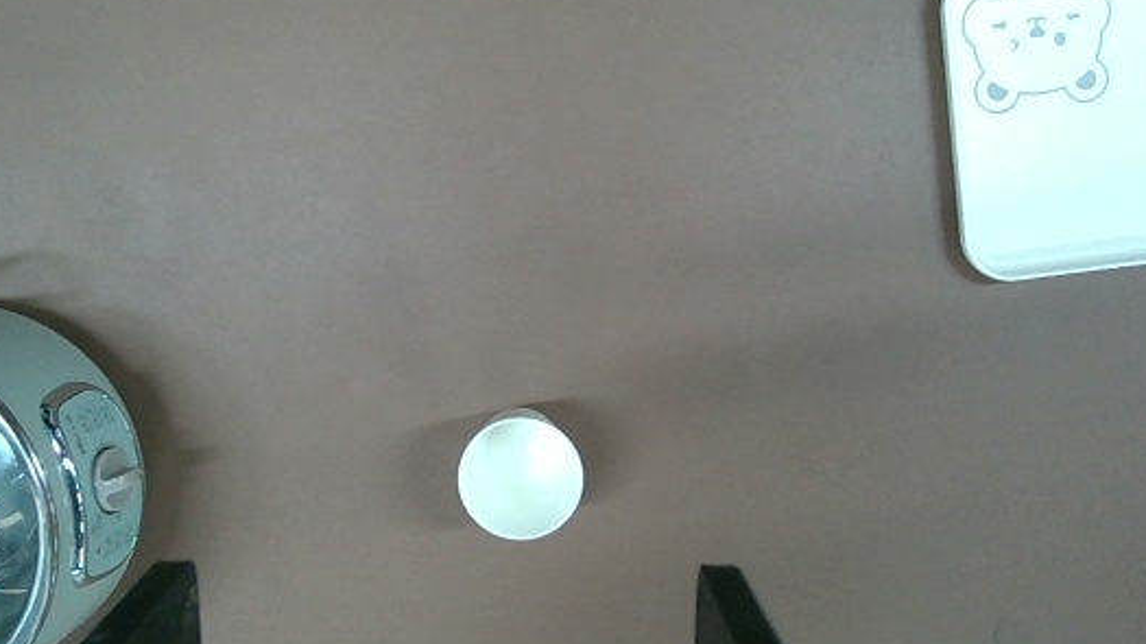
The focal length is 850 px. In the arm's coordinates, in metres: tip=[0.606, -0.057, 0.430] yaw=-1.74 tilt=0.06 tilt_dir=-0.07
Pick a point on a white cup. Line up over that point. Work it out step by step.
White cup: at (520, 468)
Where the gripper would land: (491, 361)
Error right in the image ≈ 0.019 m
Error up in the image ≈ -0.062 m
Image right, in the arm's axes = (cos(yaw), sin(yaw)) = (cos(-1.74), sin(-1.74)) = (-0.168, -0.986)
Image up, in the arm's axes = (-sin(yaw), cos(yaw)) = (0.986, -0.168)
Move = error right · image right + error up · image up = 0.019 · (-0.168, -0.986) + (-0.062) · (0.986, -0.168) = (-0.064, -0.008) m
Target = tip + move = (0.606, -0.057) + (-0.064, -0.008) = (0.542, -0.065) m
Length of the move = √((-0.064)² + (-0.008)²) = 0.064 m
Lined up before moving (within 0.02 m)? 0.064 ≥ 0.02, so no
